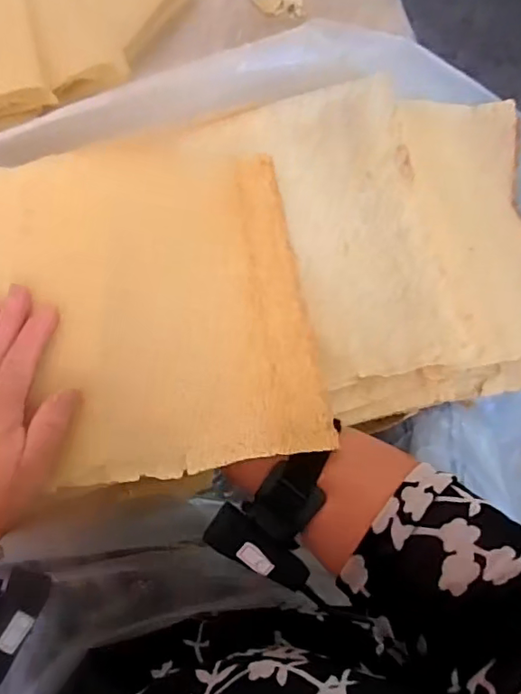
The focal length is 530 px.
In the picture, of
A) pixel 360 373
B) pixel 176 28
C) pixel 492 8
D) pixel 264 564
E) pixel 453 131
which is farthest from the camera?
pixel 492 8

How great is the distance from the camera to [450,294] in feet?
1.53

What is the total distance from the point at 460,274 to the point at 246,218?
201mm

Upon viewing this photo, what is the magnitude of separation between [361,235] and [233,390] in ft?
0.64

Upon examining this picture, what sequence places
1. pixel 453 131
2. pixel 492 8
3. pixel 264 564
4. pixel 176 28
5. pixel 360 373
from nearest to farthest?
pixel 264 564 < pixel 360 373 < pixel 453 131 < pixel 176 28 < pixel 492 8

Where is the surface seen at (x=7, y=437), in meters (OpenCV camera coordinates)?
(-0.167, 0.060, 0.340)

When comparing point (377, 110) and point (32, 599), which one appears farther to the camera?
point (377, 110)

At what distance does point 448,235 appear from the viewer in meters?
0.50

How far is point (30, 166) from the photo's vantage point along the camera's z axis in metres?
0.42

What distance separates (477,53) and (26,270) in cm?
129.5

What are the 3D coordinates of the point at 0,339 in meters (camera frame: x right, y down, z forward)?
(-0.184, -0.005, 0.364)

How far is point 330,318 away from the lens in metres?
0.44

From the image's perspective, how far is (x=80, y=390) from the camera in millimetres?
358

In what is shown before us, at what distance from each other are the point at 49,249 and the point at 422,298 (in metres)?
0.30

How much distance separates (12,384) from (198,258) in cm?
16.0

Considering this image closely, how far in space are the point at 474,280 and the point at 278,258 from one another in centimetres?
19.8

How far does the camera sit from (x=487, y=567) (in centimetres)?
29.0

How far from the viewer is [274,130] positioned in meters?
0.46

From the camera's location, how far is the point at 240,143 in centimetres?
45.5

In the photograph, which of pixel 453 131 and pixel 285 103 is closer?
pixel 285 103

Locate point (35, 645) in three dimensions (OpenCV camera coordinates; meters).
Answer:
(-0.206, 0.275, 0.471)

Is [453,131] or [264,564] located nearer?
[264,564]

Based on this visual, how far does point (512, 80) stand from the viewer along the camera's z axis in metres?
1.26
